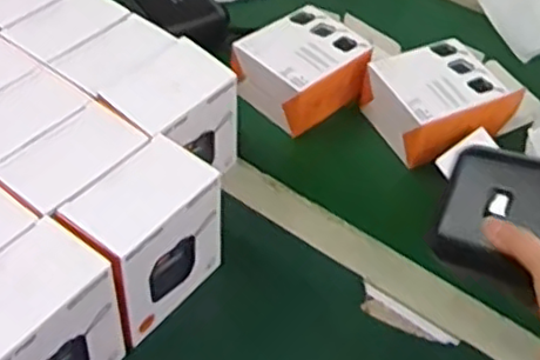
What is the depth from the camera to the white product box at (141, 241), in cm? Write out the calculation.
Edge pixels: (161, 135), (130, 348)
Physical span across the view ≈ 16.2 cm
Apparent span = √((161 - 130)² + (348 - 135)²) = 215 px
Focal length ≈ 710 px
Distance from the camera = focal length × physical span / apparent span = 710 × 16.2 / 215 = 53.5 cm
